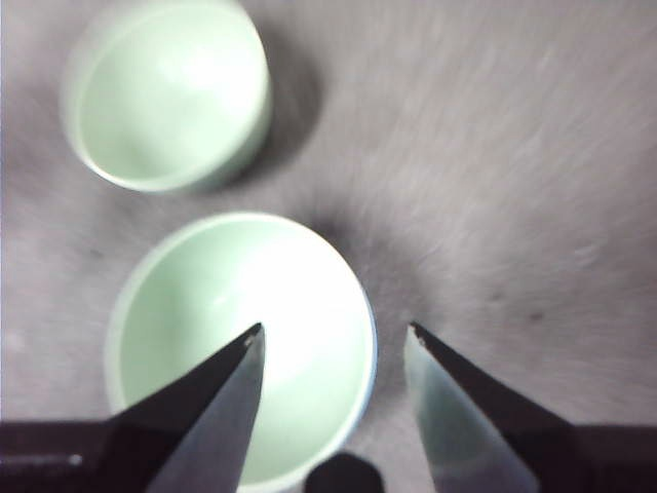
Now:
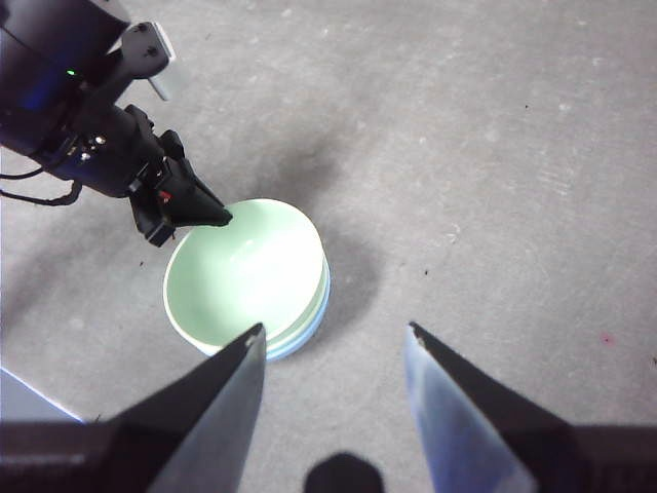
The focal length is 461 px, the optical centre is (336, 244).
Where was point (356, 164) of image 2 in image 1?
[424, 106]
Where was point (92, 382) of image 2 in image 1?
hidden
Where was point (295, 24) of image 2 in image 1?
out of view
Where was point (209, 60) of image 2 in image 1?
out of view
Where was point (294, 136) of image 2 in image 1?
[323, 48]
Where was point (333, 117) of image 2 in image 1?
[387, 15]
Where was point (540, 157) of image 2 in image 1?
out of view
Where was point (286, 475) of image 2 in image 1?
out of view
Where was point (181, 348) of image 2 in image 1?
hidden
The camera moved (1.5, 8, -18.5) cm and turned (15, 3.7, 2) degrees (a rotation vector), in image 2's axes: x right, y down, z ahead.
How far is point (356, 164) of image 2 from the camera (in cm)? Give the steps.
Same point in image 1: (424, 106)
Lens distortion: small
Without the rotation = (424, 106) rotated by (-15, -3.7, -2) degrees = (388, 229)
Disparity in y = 229 - 164 = 65 px
Pixels from centre = 229 - 244 = -15 px
Depth = (focal length · move down - pixels from centre · move ahead) / disparity = (461 · 8 - (-15) · (-18.5)) / 65 = (3688 - 277.5) / 65 = 3410.5 / 65 = 52.5 cm
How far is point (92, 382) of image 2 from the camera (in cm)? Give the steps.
Same point in image 1: hidden, so can't triangulate
Estimated depth ≈ 43.9 cm
